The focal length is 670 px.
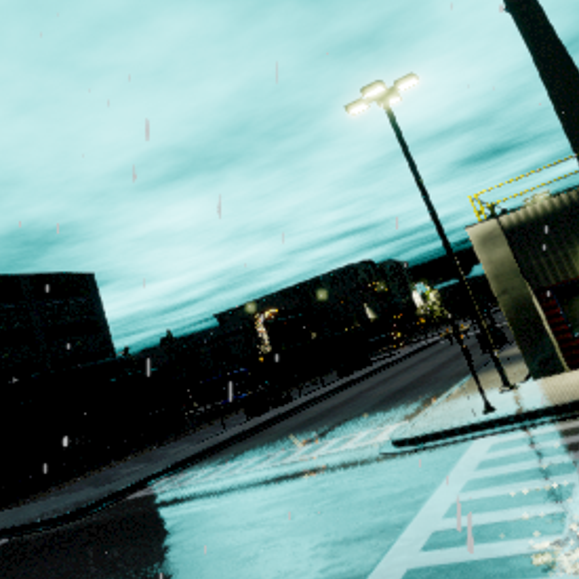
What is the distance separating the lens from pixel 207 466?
2773cm

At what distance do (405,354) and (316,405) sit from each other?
2338 cm

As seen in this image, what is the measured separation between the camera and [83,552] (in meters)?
17.4

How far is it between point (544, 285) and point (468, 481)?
405 inches

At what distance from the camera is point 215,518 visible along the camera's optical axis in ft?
55.4

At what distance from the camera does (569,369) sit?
22.3 meters

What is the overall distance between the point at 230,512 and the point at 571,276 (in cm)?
1228

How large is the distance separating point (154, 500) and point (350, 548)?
42.0ft

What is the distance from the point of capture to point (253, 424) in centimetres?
3794

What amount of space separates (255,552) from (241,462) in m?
13.3

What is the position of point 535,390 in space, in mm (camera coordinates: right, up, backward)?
(6303, -2517, -20385)

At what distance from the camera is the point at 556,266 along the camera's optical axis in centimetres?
2218

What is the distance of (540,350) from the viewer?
22.3 meters

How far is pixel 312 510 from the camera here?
14.9 metres

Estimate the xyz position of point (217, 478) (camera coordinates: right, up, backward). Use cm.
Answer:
(-265, -614, -2340)

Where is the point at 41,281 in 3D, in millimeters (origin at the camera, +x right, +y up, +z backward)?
(-20486, 672, -52576)

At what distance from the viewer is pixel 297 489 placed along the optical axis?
17611mm
